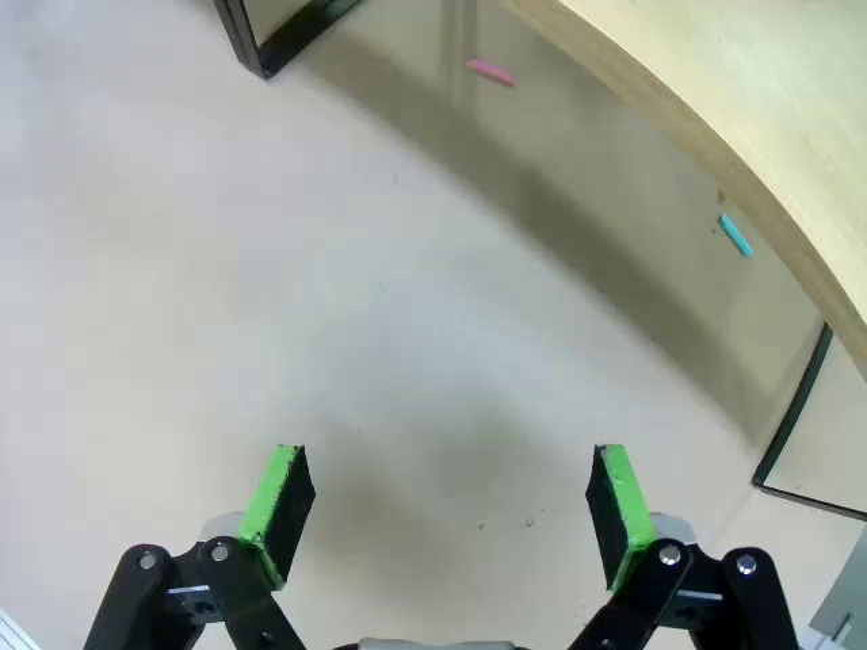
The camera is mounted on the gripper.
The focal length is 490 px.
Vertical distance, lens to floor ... 24.4 centimetres
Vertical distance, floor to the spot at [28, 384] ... 0.0 centimetres
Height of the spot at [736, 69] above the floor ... 16.1 centimetres
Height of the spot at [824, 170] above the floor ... 16.1 centimetres
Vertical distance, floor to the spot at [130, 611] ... 16.6 centimetres
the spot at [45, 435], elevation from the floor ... 0.0 centimetres
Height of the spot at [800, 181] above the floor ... 16.1 centimetres
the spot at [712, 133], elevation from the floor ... 15.9 centimetres
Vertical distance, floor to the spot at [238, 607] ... 16.4 centimetres
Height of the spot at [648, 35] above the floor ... 16.1 centimetres
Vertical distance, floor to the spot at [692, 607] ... 16.9 centimetres
